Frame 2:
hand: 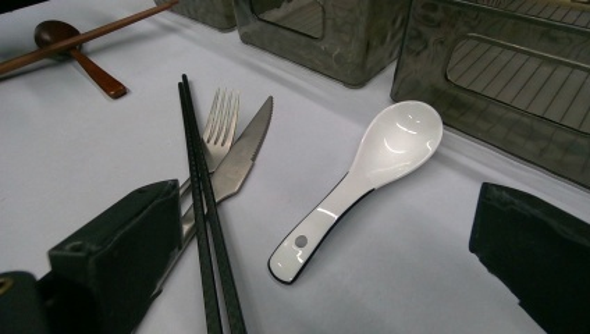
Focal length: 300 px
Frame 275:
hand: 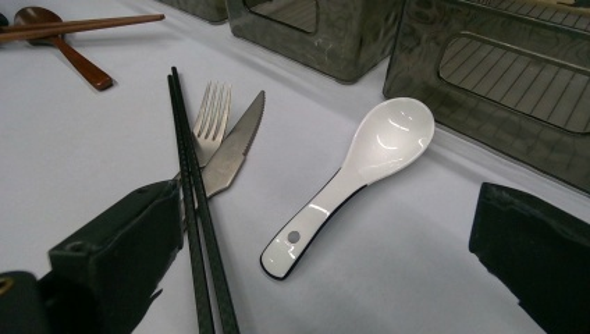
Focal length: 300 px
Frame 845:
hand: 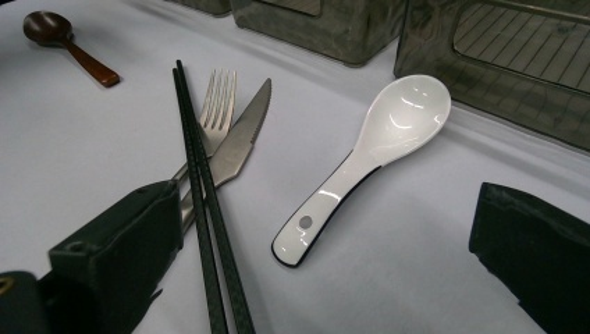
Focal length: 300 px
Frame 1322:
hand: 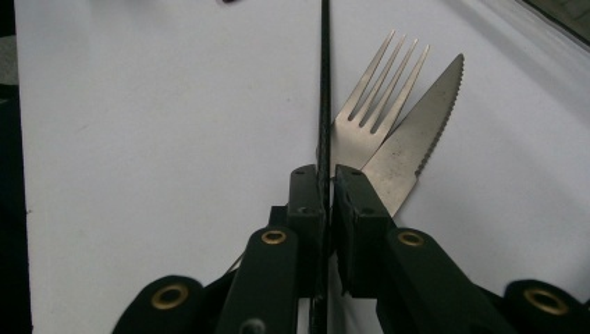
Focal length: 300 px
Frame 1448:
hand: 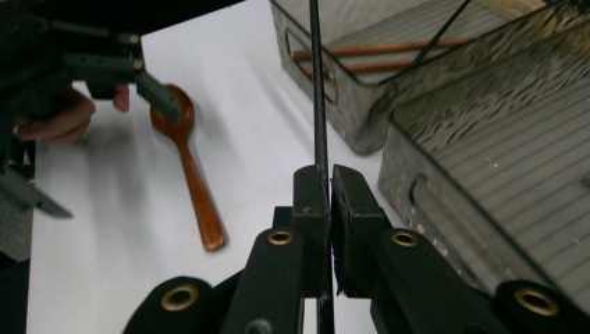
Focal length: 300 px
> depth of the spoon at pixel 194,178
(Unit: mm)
248
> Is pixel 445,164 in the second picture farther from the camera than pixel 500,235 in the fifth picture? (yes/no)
yes
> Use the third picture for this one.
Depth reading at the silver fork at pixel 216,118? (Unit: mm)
199
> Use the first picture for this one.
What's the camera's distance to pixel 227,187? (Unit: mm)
183
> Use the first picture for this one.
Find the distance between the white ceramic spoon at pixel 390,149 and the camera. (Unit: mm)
179
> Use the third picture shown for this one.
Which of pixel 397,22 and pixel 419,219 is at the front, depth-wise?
pixel 419,219
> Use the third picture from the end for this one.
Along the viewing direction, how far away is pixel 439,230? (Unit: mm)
139
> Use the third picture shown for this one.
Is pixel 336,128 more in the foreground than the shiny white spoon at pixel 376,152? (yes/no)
no
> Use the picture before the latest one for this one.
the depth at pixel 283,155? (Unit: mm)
133
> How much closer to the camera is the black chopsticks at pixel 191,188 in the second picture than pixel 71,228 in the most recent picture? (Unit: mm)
70
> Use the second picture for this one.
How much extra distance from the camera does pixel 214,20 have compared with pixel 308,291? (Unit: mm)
179
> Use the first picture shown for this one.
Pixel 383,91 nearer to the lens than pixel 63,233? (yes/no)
no
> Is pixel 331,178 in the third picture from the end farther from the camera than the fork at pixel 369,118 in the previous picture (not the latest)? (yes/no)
yes
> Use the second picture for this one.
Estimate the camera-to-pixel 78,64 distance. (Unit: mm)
269
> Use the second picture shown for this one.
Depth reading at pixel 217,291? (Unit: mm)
135
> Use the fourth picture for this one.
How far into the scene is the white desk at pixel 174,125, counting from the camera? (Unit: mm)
148
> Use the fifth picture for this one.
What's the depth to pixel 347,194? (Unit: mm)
83
